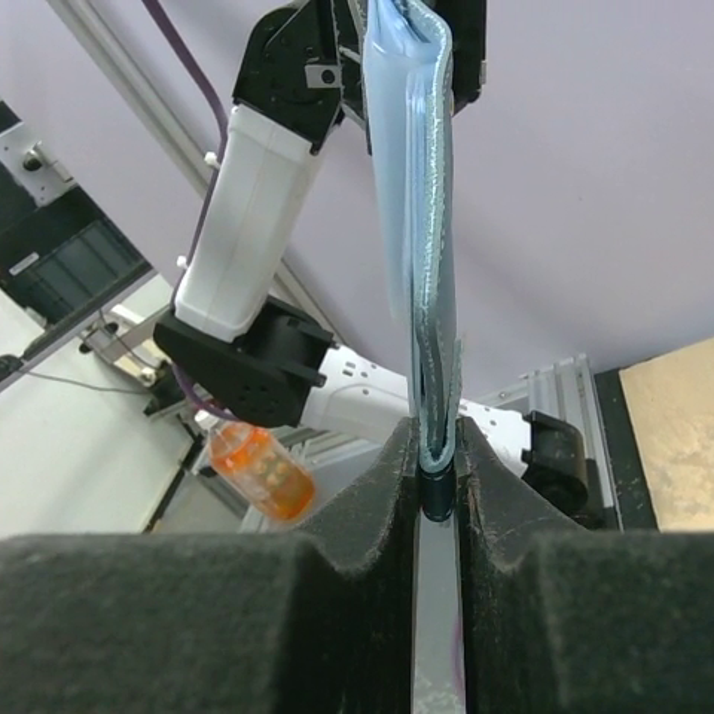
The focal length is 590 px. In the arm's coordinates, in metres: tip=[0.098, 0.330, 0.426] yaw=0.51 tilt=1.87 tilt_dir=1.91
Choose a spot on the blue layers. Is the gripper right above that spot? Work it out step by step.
Blue layers: pixel (409, 179)
Going straight down, the gripper lands: below the image
Gap right in the image ≈ 0.023 m
Gap up in the image ≈ 0.011 m
Image right, in the arm's axes = (cos(yaw), sin(yaw)) = (cos(0.51), sin(0.51)) = (0.873, 0.488)
Image up, in the arm's axes = (-sin(yaw), cos(yaw)) = (-0.488, 0.873)
Move = gap right · image right + gap up · image up = 0.023 · (0.873, 0.488) + 0.011 · (-0.488, 0.873) = (0.015, 0.021) m
Goal = tip + move = (0.098, 0.330) + (0.015, 0.021) = (0.113, 0.351) m
Distance to move = √(0.015² + 0.021²) = 0.026 m
Lined up (within 0.02 m)? 0.026 ≥ 0.02, so no
